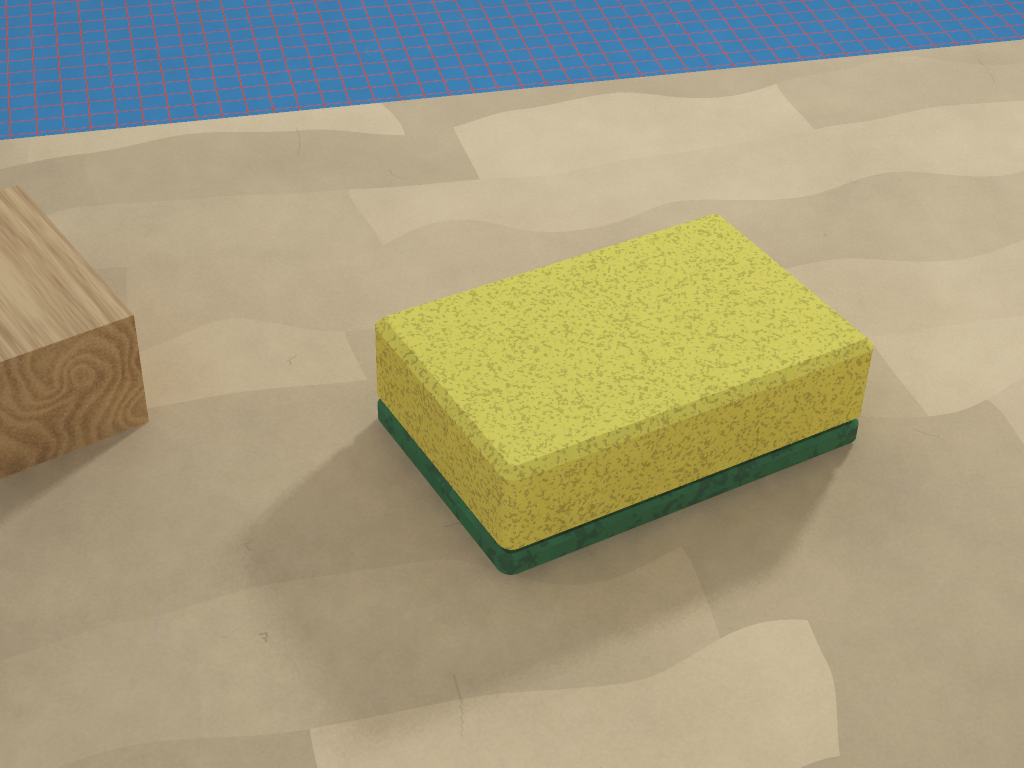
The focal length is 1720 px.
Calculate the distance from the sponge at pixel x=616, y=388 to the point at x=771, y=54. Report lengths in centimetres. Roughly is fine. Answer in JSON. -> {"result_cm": 172}
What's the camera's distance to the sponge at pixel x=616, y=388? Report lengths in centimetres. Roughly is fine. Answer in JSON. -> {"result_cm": 35}
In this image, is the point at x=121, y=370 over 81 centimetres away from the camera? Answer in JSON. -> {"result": false}
